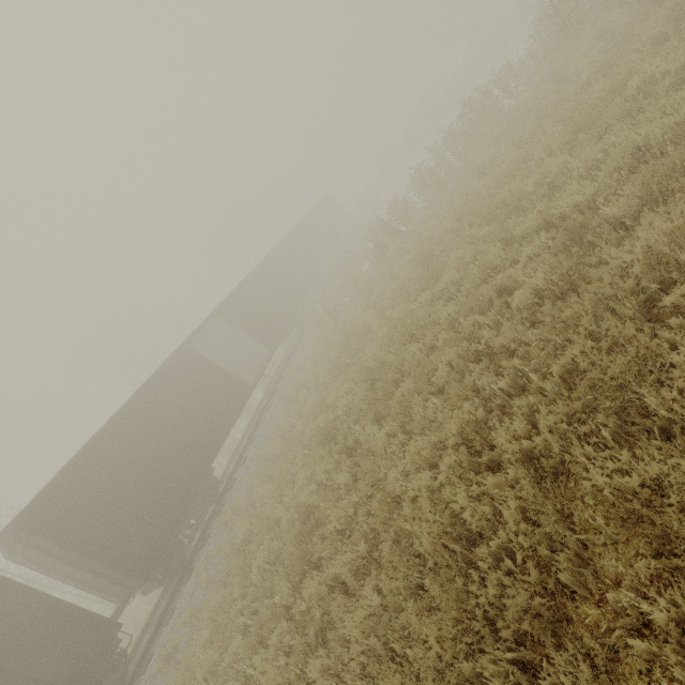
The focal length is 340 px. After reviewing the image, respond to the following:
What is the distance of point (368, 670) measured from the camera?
359cm

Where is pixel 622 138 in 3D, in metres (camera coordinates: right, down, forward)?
(4.62, -3.36, 5.65)

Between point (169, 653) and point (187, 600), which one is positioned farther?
point (187, 600)

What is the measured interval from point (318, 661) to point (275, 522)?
489cm

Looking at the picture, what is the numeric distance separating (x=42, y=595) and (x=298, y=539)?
6.96 metres

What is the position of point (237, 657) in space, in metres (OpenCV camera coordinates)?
(-1.88, 5.63, 6.11)

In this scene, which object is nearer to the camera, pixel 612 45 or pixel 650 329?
pixel 650 329

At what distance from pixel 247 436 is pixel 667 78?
55.5ft

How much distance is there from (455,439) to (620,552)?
77.4 inches

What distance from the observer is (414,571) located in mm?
4148

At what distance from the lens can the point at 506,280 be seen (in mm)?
5957

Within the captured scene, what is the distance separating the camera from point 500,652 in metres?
2.90

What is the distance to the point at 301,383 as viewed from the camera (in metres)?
15.1

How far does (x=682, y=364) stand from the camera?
120 inches

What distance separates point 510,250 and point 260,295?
15748 millimetres

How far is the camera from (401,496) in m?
4.88

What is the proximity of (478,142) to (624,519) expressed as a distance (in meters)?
15.0

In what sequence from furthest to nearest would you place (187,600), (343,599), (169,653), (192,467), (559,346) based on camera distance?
(192,467) > (187,600) > (169,653) > (343,599) > (559,346)

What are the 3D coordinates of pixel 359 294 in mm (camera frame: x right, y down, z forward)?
(789, -2264, 16281)

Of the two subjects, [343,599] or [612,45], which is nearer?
[343,599]

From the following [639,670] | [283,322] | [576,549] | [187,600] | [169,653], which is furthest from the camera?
[283,322]

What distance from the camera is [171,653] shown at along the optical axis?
27.3ft
